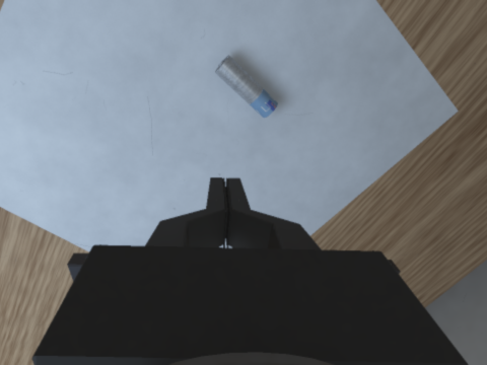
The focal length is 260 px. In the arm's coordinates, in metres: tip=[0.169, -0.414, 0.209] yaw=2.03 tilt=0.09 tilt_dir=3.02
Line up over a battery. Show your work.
Battery: at (246, 86)
Where the gripper would land: (209, 123)
Offset right in the picture ~ 0.033 m
Offset up in the picture ~ 0.042 m
Picture right, in the arm's axes = (cos(yaw), sin(yaw)) = (cos(2.03), sin(2.03)) = (-0.443, 0.896)
Picture up, in the arm's axes = (-sin(yaw), cos(yaw)) = (-0.896, -0.443)
Move = offset right * picture right + offset up * picture up = 0.033 * (-0.443, 0.896) + 0.042 * (-0.896, -0.443) = (-0.052, 0.011) m
Goal = tip + move = (0.169, -0.414) + (-0.052, 0.011) = (0.117, -0.403) m
Distance to move = sqrt((-0.052)**2 + 0.011**2) = 0.053 m
Already lined up (within 0.02 m)? 0.053 >= 0.02, so no
